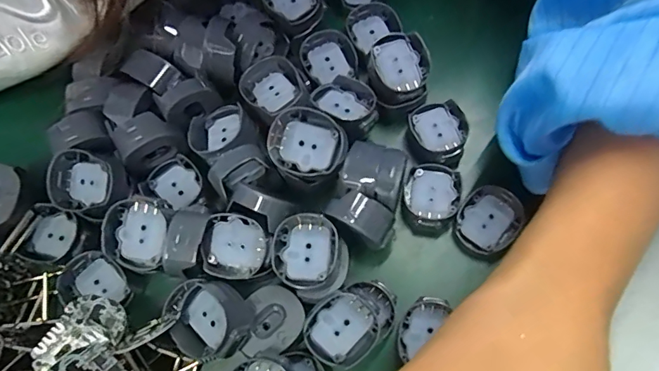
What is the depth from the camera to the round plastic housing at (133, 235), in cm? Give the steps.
Edges: (142, 196), (125, 268)
Physical size across the line of sight ≈ 2.9 cm
Size in pixels = √((142 - 125)² + (268 - 196)²) = 74 px
Focal length ≈ 440 px
Depth = focal length · physical size / size in pixels = 440 · 2.9 / 74 = 17.2 cm
